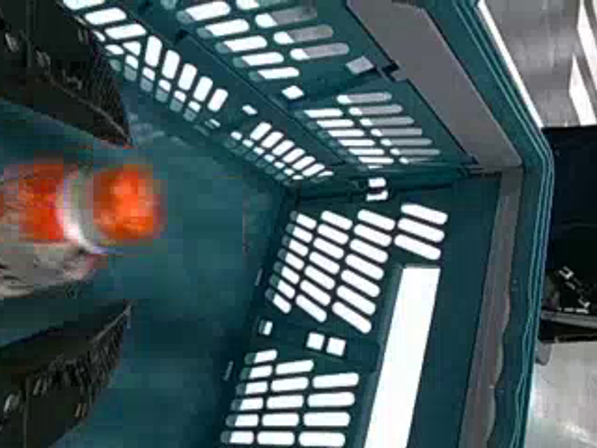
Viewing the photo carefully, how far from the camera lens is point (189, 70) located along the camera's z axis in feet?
0.889

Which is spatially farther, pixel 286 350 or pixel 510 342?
pixel 286 350

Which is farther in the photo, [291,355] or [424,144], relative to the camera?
[291,355]

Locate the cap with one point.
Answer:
(129, 202)

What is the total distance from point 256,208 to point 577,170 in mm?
2142

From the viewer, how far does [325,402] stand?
31.4 centimetres

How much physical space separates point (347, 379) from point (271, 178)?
0.209 m

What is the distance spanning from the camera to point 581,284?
2.472m

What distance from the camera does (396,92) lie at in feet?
0.775

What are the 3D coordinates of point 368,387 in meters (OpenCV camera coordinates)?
(0.050, 0.118, 0.294)

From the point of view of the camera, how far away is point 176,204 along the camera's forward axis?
13.75 inches

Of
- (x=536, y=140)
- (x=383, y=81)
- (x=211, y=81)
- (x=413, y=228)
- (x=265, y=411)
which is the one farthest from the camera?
(x=265, y=411)

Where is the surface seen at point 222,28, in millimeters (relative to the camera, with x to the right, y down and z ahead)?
(-43, -111, 227)

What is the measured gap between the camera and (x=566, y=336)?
237.3cm

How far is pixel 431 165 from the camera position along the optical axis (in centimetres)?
29.9

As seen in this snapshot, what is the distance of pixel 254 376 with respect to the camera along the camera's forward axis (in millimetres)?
372

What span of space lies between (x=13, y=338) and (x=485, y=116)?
329 mm

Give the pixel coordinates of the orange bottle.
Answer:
(53, 219)

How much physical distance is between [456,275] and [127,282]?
0.247 meters
